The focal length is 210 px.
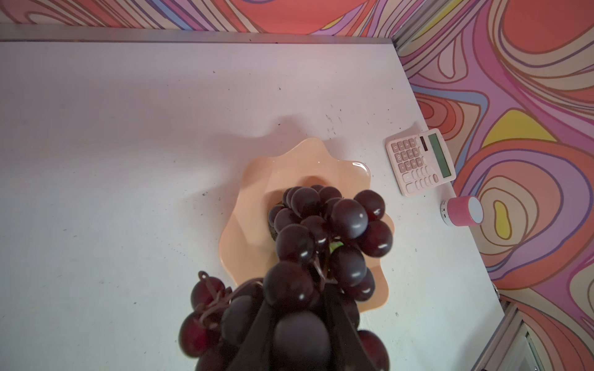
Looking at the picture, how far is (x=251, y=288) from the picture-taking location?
3.81 inches

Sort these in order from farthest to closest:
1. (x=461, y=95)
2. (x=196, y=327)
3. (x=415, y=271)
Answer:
(x=461, y=95), (x=415, y=271), (x=196, y=327)

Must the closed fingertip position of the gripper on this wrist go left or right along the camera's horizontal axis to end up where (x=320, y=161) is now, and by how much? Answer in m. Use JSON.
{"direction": "right", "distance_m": 0.037}

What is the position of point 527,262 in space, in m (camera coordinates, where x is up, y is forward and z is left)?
(-0.180, 0.495, -0.552)

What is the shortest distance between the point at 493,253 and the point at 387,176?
1.287ft

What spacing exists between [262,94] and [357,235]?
1.045 ft

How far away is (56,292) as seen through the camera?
0.681ft

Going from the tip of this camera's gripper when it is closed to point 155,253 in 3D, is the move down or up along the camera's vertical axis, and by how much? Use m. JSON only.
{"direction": "down", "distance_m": 0.028}

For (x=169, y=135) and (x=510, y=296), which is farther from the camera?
(x=510, y=296)

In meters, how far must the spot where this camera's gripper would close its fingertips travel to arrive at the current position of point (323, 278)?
0.015

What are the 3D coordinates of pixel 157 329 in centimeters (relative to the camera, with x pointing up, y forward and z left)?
(-15.4, 23.3, 15.7)

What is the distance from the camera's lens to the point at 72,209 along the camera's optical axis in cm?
22.7

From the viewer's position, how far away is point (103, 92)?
0.265 m

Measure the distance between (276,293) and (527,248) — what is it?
2.278 ft

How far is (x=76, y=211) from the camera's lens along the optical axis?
8.98 inches

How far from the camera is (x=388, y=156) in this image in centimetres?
46.1

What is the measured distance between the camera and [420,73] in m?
0.603

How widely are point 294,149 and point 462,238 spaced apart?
19.17 inches

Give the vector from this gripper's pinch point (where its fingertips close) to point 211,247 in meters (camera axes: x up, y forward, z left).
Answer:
(-0.029, 0.178, 0.113)

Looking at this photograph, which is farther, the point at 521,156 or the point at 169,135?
the point at 521,156

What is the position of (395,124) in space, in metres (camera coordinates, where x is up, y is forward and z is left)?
(0.132, 0.497, -0.236)

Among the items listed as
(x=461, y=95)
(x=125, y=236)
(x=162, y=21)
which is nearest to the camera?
(x=125, y=236)

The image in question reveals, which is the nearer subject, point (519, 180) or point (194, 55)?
point (194, 55)

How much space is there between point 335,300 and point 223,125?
11.72 inches

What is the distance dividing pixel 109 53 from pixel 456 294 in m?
0.734

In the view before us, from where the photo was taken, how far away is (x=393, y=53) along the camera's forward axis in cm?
56.2

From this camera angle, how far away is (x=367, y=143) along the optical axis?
0.442m
